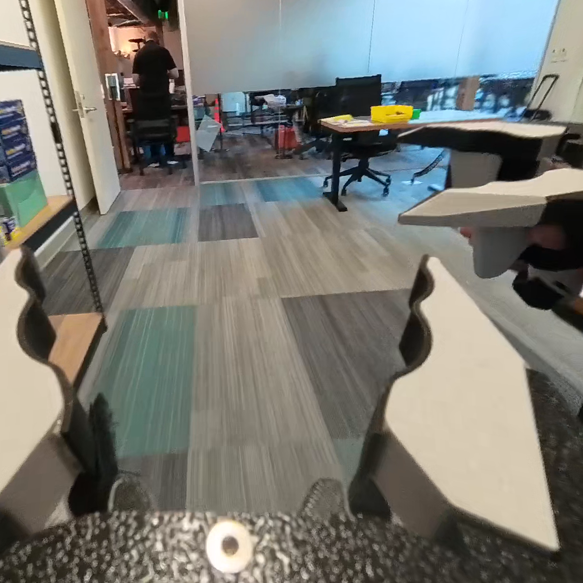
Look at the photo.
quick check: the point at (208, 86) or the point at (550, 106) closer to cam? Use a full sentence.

Of the two, the point at (208, 86) and the point at (550, 106), the one nearest the camera is the point at (208, 86).

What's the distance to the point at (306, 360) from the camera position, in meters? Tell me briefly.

The depth of the point at (306, 360) is 1.65m.

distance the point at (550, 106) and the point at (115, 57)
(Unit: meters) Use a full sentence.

Measured in 3D, the distance from the point at (550, 106) to the point at (115, 57) is 5.06m.

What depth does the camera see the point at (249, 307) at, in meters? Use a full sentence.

Relative to the camera, the point at (249, 307) sits at a depth of 2.01m.

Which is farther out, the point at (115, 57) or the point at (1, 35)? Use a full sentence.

Of the two, the point at (115, 57) and the point at (1, 35), the farther is the point at (115, 57).

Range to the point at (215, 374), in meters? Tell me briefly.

Measured from the camera, the point at (215, 374) is 1.54m away.

